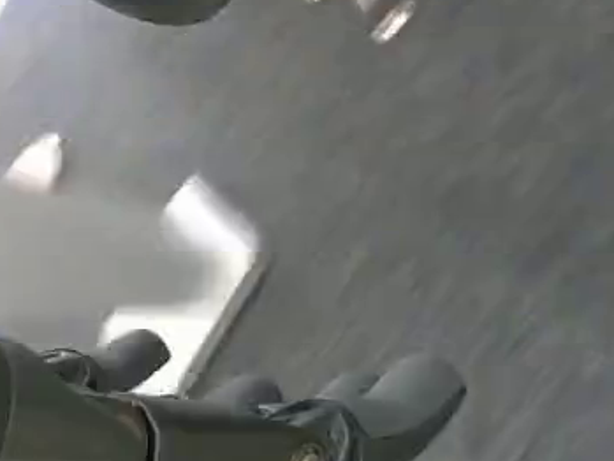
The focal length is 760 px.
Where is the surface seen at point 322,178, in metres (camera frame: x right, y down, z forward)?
(0.019, -0.072, 1.041)

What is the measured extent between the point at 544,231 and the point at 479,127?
15.8 centimetres

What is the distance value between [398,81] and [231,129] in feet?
1.08

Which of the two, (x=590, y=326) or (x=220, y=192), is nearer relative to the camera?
(x=590, y=326)

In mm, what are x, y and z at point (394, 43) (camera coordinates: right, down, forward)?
(117, -254, 1026)

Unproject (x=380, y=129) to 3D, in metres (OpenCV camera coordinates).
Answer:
(0.094, -0.133, 0.997)

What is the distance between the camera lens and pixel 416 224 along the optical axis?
91.3cm

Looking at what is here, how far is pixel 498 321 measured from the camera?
804 mm

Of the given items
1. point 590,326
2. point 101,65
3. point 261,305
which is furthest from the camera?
point 101,65

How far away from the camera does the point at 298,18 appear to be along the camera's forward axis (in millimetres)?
1185

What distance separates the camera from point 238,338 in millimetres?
1055

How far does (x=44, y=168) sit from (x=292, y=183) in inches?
33.80

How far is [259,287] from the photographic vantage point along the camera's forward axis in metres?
1.06

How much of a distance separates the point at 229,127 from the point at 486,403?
632 millimetres

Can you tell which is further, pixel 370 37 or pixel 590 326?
pixel 370 37

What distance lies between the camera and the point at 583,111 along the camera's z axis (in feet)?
2.65

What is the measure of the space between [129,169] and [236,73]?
0.31 metres

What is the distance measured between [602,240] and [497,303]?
123mm

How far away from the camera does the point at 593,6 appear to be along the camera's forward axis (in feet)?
2.74

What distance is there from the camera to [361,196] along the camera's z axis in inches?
38.64

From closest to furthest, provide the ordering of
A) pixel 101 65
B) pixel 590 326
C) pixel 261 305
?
pixel 590 326 → pixel 261 305 → pixel 101 65

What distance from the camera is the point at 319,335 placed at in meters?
0.96
